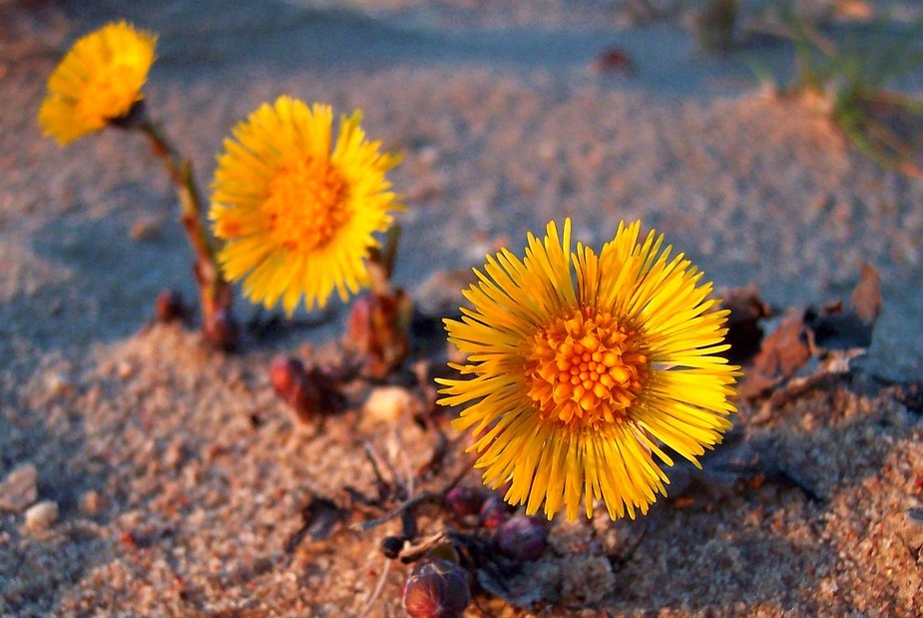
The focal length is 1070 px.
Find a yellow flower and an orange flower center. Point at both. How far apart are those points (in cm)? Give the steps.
Yellow flower: pixel (589, 372), depth ≈ 9.7 cm
Orange flower center: pixel (586, 369), depth ≈ 9.7 cm
Offset across the image ≈ 0.0 cm
Depth offset = 9.7 − 9.7 = 0.0 cm
Distance = √(offset across the image² + depth offset²) = √(0.0² + 0.0²) = 0.0 cm
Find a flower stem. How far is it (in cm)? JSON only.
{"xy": [199, 241], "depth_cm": 13.4}
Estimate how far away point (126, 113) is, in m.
0.123
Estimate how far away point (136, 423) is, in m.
0.130
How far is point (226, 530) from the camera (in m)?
0.116
